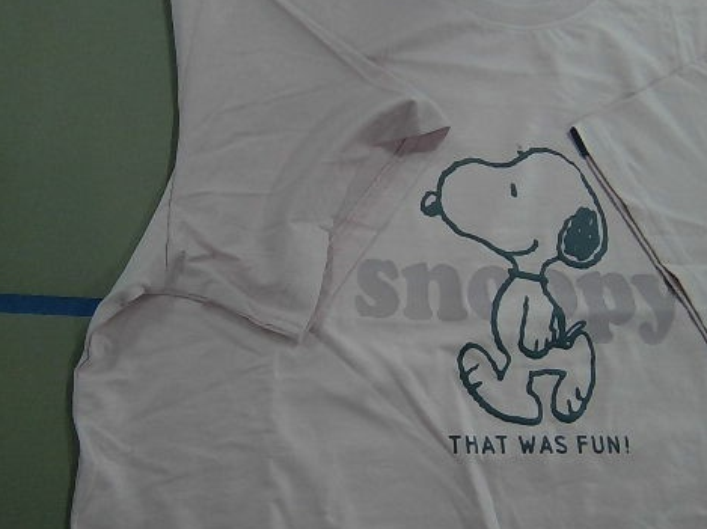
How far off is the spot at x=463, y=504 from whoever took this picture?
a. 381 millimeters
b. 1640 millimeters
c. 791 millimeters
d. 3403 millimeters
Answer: a
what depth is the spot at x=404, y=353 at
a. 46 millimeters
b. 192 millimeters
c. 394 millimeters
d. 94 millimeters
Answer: c
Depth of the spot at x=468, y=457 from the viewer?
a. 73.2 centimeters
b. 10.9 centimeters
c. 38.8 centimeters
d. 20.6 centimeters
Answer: c
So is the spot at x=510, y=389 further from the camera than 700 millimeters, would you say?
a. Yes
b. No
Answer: b
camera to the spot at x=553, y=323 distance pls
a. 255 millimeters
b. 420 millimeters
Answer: b
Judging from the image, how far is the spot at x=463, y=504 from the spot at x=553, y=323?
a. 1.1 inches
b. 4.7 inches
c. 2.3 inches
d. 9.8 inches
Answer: b
